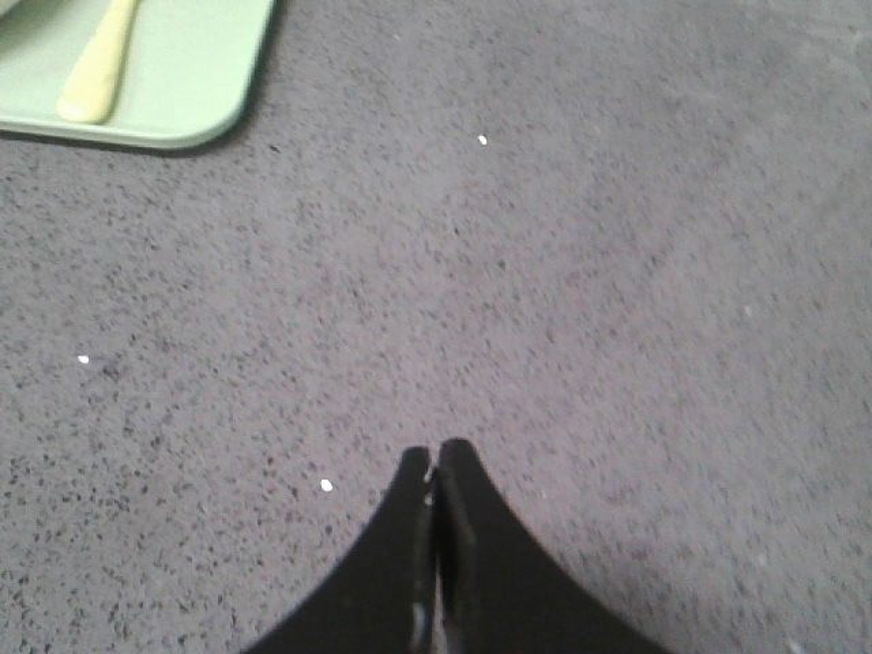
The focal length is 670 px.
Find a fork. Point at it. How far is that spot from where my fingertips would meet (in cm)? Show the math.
Where the fingertips would meet: at (449, 495), depth ≈ 11.7 cm
Fork: at (98, 64), depth ≈ 34.1 cm
Forward = object depth − fingertip depth = 34.1 − 11.7 = 22.4 cm
Right of the fingertips ≈ -17.1 cm
Down from the fingertips ≈ -15.6 cm
Total distance = √(forward² + right² + down²) = √(22.4² + (-17.1)² + (-15.6)²) = 32.2 cm
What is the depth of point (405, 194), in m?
0.322
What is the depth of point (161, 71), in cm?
34.6
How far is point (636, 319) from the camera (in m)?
0.295
